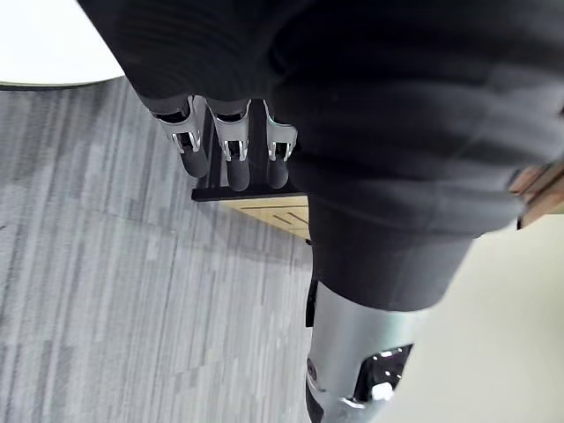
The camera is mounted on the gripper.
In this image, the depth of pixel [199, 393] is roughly 958 millimetres.
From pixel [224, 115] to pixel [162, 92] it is 37 millimetres.
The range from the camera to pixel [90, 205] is 668 millimetres.
